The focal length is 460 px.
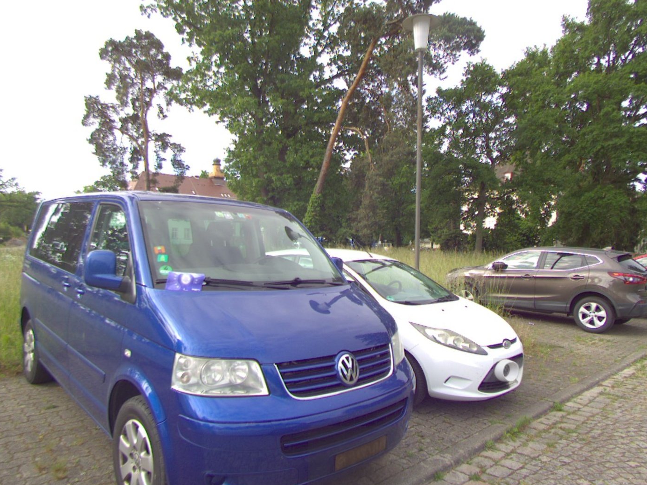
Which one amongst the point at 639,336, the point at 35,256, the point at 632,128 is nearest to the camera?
the point at 35,256

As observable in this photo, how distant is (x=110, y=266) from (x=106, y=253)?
0.26 ft

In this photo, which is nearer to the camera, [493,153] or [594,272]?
[594,272]

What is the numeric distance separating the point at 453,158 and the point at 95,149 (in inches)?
1309

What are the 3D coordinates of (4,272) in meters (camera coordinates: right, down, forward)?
(-4.46, 0.41, 6.29)

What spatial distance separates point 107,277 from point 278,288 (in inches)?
41.3

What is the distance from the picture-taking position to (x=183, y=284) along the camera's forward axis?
2750 mm

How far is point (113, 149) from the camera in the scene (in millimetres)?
44936

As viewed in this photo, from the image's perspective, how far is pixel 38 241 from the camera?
484 cm

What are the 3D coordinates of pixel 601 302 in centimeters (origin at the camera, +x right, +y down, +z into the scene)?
(525, 111, 899)

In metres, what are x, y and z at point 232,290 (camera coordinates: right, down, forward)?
(-0.54, 0.27, 2.71)

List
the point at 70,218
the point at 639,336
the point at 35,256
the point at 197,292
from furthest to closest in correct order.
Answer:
the point at 639,336, the point at 35,256, the point at 70,218, the point at 197,292

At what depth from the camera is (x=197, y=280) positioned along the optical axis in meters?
2.79

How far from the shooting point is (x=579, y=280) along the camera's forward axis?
30.3 ft

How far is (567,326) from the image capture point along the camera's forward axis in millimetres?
9414

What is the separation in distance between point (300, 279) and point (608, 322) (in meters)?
7.99

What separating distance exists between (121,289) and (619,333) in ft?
30.0

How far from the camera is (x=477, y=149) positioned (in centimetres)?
3687

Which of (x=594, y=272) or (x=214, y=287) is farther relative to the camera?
(x=594, y=272)

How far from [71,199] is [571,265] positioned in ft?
29.5

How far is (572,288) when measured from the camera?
9.31 m

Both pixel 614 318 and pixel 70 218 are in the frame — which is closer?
pixel 70 218

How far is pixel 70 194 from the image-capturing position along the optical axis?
477 cm
